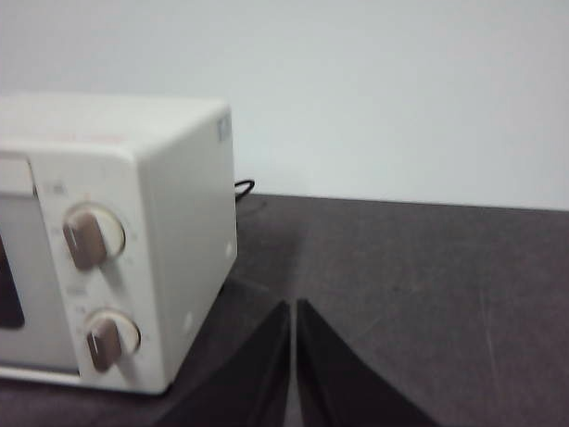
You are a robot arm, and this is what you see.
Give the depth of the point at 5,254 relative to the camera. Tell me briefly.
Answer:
Roughly 10.7 inches.
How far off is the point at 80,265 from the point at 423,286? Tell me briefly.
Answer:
Roughly 14.8 inches in a straight line.
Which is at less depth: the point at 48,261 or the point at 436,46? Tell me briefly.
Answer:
The point at 48,261 is nearer the lens.
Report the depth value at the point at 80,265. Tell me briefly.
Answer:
The depth is 9.4 inches.
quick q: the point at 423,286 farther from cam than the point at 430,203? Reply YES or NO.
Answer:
NO
